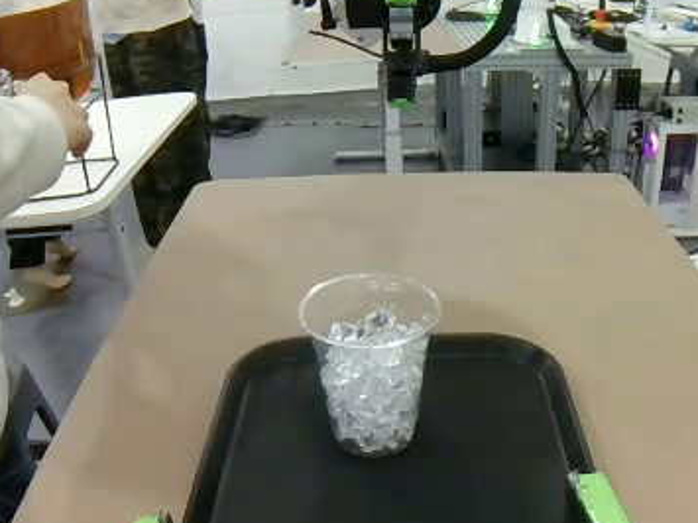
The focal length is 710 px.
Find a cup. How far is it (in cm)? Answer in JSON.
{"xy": [368, 368], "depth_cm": 43.3}
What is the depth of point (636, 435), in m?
0.501
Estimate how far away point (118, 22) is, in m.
2.064
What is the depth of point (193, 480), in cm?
47.2
